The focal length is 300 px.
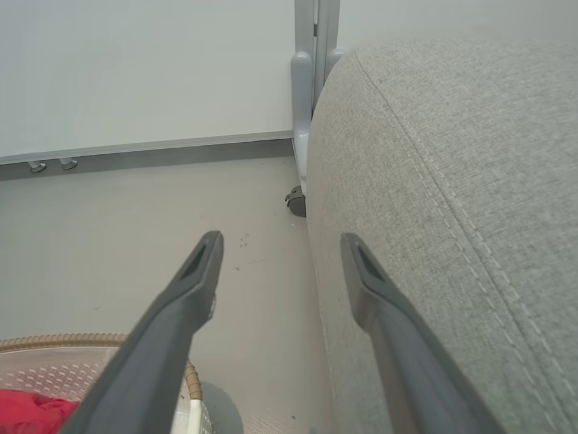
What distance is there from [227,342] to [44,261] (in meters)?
0.427

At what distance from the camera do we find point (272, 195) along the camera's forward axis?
67.6 centimetres

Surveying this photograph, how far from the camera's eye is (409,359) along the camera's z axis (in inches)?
2.44

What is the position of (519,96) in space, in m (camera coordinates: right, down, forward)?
(0.130, -0.068, 0.171)

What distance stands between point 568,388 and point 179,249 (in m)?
0.571

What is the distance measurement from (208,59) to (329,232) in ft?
1.610

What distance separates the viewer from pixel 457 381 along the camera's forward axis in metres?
0.057

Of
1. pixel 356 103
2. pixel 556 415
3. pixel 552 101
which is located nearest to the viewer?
pixel 556 415

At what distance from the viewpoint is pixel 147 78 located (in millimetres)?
589

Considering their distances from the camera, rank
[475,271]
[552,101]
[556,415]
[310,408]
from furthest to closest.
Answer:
[310,408]
[552,101]
[475,271]
[556,415]

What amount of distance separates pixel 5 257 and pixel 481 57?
82.2 cm

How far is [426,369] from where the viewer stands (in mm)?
59

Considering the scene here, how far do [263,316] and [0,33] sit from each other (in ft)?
2.308

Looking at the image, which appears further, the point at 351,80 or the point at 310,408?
the point at 310,408

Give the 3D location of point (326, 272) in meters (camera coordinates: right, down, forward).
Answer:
(0.034, 0.050, 0.266)

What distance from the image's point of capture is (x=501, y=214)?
0.426 feet

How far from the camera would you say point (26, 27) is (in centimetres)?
50.1

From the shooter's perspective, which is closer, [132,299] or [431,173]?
[431,173]

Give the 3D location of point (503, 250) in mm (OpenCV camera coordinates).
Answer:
(87, 14, 121)

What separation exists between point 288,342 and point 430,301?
1.148 ft

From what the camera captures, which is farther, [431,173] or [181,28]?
[181,28]

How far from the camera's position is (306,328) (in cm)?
45.5

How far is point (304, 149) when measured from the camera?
0.652 metres
